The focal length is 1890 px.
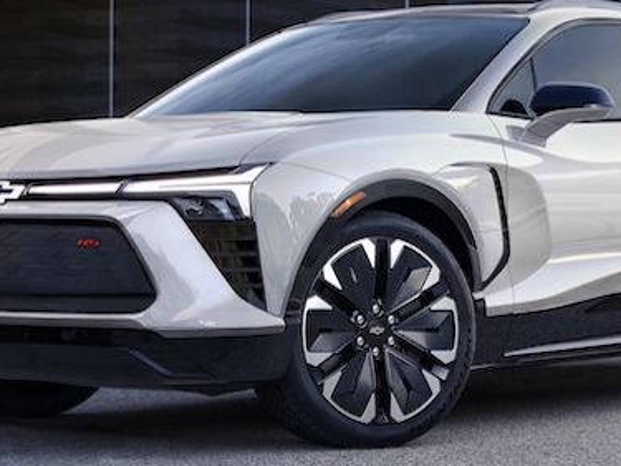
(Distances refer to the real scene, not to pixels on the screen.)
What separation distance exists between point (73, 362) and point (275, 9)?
13.9 m

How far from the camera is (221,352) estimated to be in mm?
5808

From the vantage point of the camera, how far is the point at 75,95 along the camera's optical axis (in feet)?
67.4

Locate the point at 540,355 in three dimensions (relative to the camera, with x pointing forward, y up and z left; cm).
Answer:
(693, -45, -85)

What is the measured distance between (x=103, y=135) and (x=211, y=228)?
0.68 metres

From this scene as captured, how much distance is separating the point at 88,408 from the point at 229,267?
2018 millimetres

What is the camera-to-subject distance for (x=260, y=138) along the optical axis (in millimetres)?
6079

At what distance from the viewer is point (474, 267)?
21.6ft

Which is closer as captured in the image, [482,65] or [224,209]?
[224,209]

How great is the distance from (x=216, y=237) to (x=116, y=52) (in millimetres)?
14742

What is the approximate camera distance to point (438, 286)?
6.34m

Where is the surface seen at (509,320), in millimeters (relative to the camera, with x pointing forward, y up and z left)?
(6690, -311, -705)

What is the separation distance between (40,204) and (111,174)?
26 centimetres

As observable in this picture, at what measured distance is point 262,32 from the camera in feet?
64.8

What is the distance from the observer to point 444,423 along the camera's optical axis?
7.07 meters

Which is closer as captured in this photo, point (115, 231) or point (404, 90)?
point (115, 231)

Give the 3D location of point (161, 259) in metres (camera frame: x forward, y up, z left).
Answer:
(5.80, -0.08, 0.46)

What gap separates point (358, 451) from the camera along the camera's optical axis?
613 cm

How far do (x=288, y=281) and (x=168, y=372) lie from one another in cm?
47

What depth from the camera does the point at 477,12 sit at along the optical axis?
298 inches

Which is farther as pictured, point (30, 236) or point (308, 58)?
point (308, 58)
